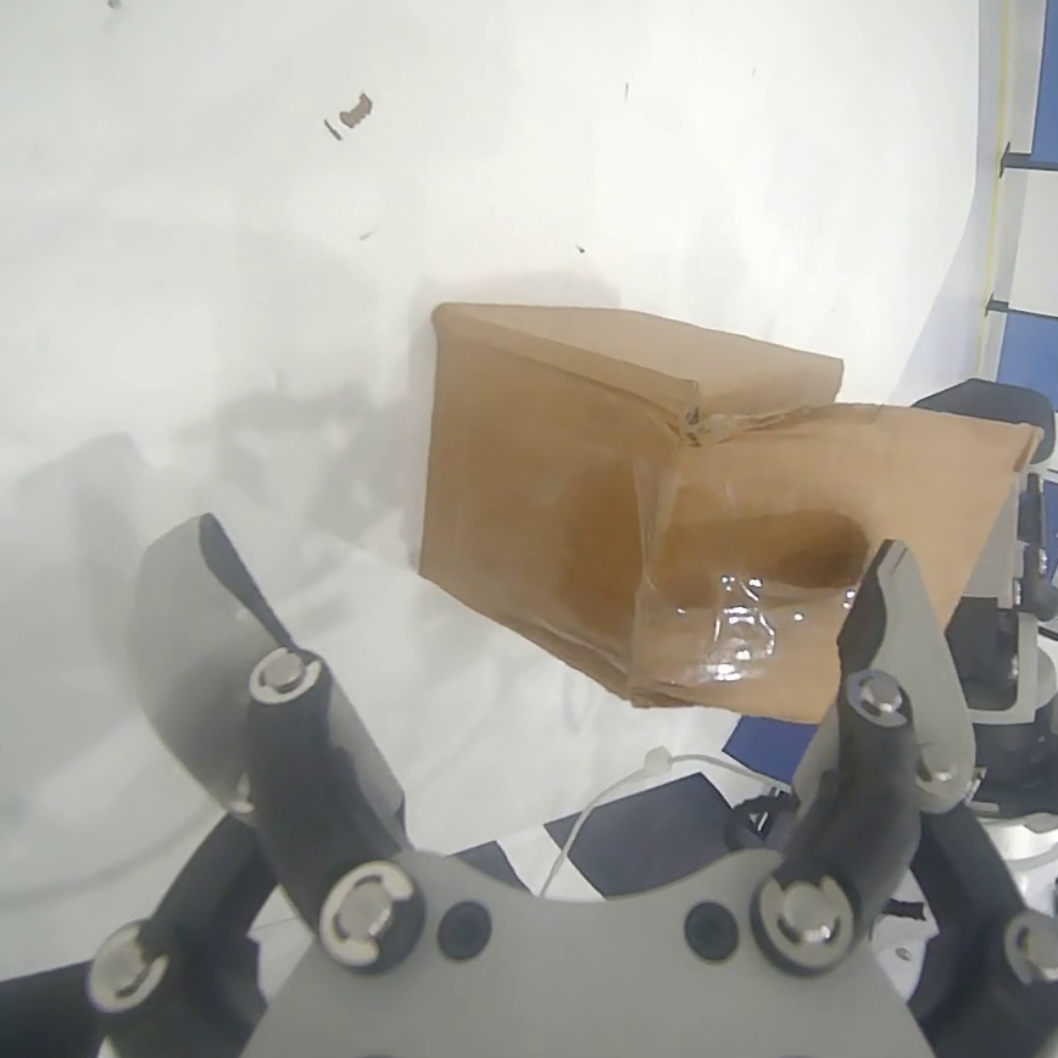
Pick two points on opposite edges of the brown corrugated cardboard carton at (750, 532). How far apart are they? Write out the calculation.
Actual span ≈ 14.2 cm
Opposite edges: (430, 459), (964, 582)
Span in the image = √((964 − 430)² + (582 − 459)²) = 548 px
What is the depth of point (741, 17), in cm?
19.7
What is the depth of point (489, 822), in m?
0.266
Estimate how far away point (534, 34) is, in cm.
14.1
